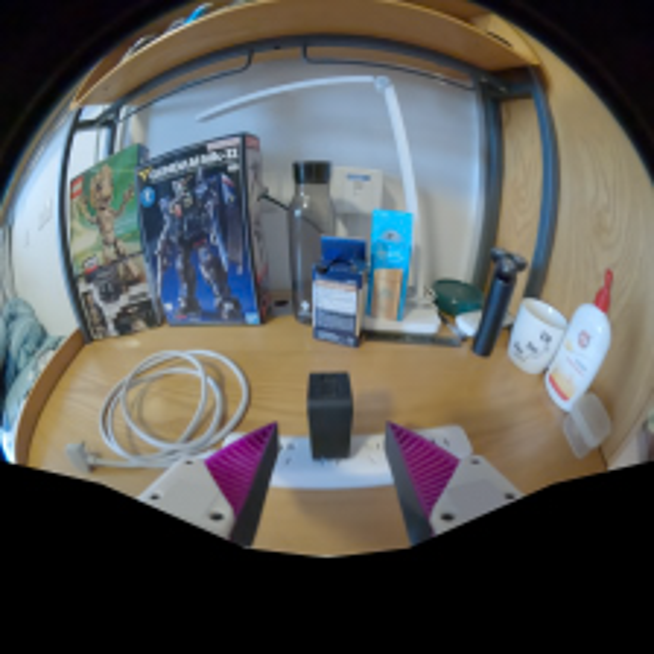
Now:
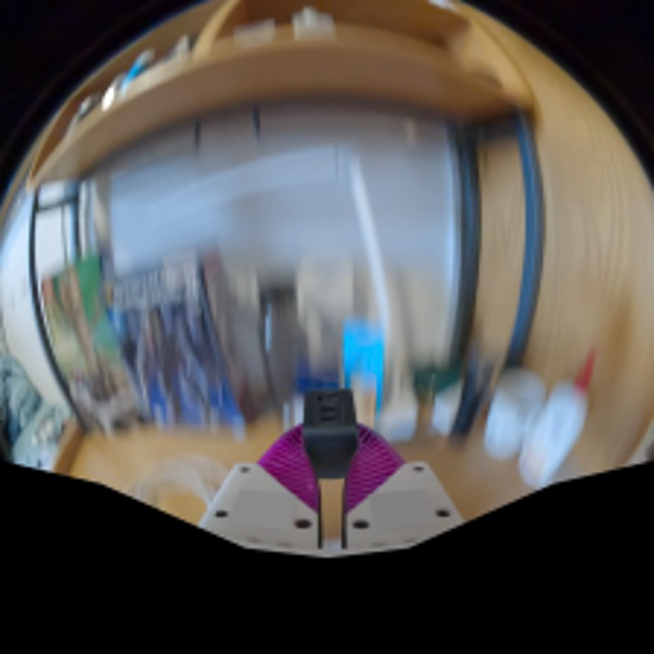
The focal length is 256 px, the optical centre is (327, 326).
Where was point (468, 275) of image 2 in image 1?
[491, 206]
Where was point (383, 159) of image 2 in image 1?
[414, 95]
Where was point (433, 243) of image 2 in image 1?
[459, 172]
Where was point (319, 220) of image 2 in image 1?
[353, 135]
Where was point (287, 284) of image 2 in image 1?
[323, 165]
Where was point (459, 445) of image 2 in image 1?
[482, 357]
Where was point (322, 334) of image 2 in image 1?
hidden
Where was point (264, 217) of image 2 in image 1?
[302, 128]
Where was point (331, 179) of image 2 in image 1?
[366, 104]
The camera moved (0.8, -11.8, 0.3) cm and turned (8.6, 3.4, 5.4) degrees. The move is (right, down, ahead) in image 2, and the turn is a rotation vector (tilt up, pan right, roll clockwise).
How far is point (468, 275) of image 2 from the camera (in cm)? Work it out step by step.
Match in image 1: (491, 206)
Lens distortion: too large to triangulate
Estimated depth: about 47.2 cm
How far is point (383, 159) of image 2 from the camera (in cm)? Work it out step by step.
Match in image 1: (414, 95)
Lens distortion: too large to triangulate
Estimated depth: about 40.2 cm
